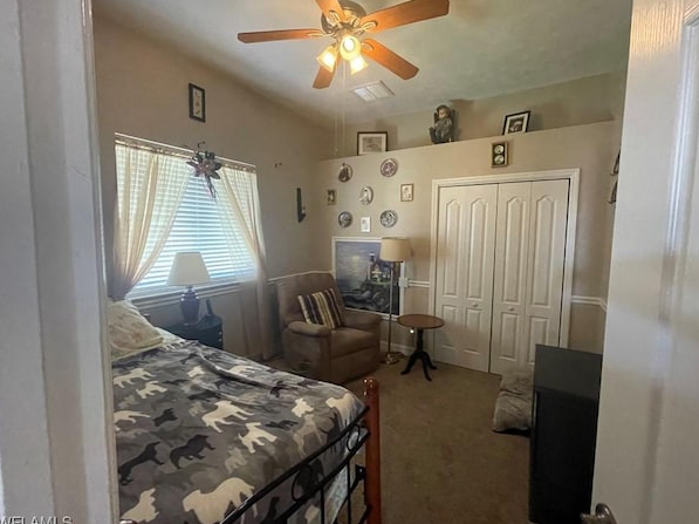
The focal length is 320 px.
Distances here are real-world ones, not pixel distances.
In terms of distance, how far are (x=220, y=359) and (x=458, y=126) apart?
3353 millimetres

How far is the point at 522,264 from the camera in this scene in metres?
3.12

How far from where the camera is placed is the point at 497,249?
10.6 ft

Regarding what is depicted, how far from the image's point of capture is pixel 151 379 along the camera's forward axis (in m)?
1.65

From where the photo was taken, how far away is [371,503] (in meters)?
1.30

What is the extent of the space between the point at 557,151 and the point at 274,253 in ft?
10.1

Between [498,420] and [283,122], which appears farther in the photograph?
[283,122]

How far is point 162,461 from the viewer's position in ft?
3.50

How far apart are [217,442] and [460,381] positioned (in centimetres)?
263

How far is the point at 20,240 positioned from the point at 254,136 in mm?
3485

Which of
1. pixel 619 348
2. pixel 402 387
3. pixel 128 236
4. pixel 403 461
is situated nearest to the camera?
pixel 619 348

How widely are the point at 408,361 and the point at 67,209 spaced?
11.8ft

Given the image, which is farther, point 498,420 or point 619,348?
point 498,420

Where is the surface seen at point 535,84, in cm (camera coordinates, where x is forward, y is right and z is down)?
(308, 185, -175)

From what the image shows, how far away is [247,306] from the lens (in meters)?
3.46

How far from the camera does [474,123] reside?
349cm

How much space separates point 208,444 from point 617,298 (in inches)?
50.3

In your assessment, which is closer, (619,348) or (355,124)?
(619,348)

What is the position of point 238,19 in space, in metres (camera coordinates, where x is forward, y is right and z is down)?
(2.20, -0.77, -1.68)

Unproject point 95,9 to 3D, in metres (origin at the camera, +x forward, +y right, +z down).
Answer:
(2.27, -1.79, -1.78)

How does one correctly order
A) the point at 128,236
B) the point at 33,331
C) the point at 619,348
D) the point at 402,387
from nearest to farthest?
1. the point at 33,331
2. the point at 619,348
3. the point at 128,236
4. the point at 402,387

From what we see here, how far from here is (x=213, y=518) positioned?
35.1 inches

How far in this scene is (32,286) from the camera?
11.5 inches
